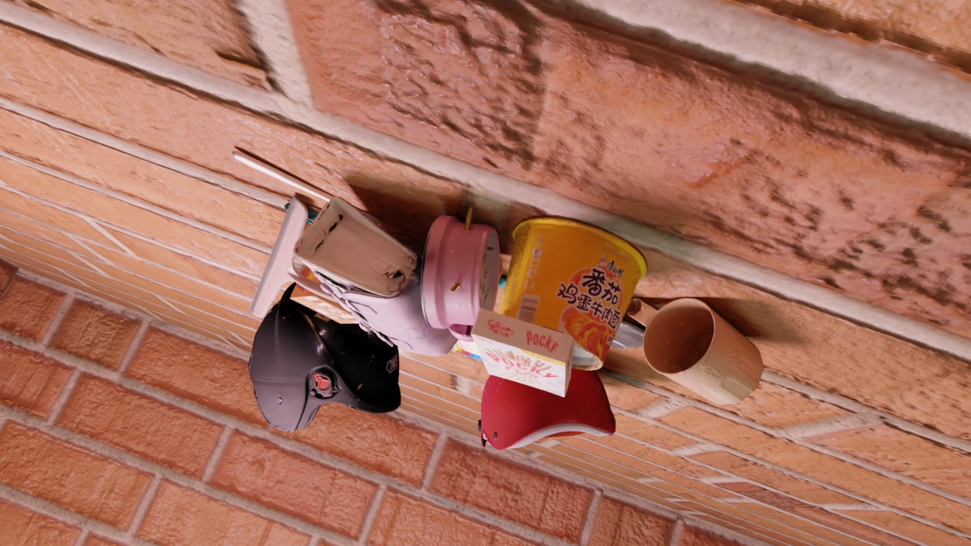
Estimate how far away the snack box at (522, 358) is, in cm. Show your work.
Opposite edges: (471, 336), (571, 367)
Actual size across the view ~ 9.8 cm
Size in pixels = sqrt((571 - 471)**2 + (367 - 336)**2) = 105 px
Focal length ~ 700 px
Distance from the camera = focal length * actual size / size in pixels = 700 * 9.8 / 105 = 65.3 cm
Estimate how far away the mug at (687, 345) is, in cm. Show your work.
Opposite edges: (628, 307), (759, 381)
Actual size across the view ~ 16.1 cm
Size in pixels = sqrt((759 - 628)**2 + (381 - 307)**2) = 150 px
Distance from the camera = focal length * actual size / size in pixels = 700 * 16.1 / 150 = 75.1 cm
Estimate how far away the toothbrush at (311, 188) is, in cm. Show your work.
Opposite edges: (231, 152), (378, 222)
Actual size across the view ~ 18.6 cm
Size in pixels = sqrt((378 - 231)**2 + (222 - 152)**2) = 163 px
Distance from the camera = focal length * actual size / size in pixels = 700 * 18.6 / 163 = 79.9 cm
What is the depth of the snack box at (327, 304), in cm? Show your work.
Opposite edges: (295, 288), (358, 323)
Actual size across the view ~ 10.9 cm
Size in pixels = sqrt((358 - 295)**2 + (323 - 288)**2) = 72 px
Distance from the camera = focal length * actual size / size in pixels = 700 * 10.9 / 72 = 106.0 cm
